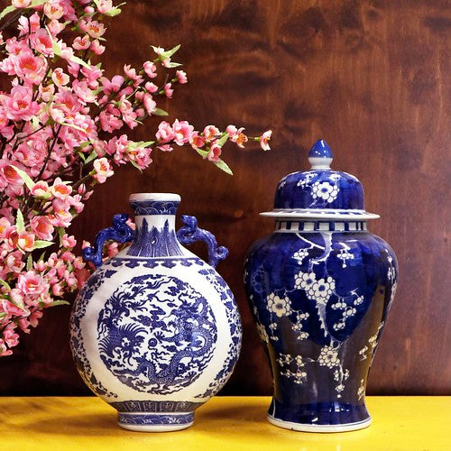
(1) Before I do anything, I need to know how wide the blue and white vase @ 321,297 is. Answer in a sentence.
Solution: Measured across, the blue and white vase @ 321,297 comes to 0.18 metres.
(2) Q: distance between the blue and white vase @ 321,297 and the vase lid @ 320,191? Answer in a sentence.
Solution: The 3D distance between the blue and white vase @ 321,297 and the vase lid @ 320,191 comes to 0.13 metres.
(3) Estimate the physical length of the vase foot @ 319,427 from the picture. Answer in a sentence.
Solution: The overall length of the vase foot @ 319,427 works out to 0.12 metres.
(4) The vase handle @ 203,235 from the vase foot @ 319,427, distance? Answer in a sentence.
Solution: The vase handle @ 203,235 and the vase foot @ 319,427 are 0.28 metres apart.
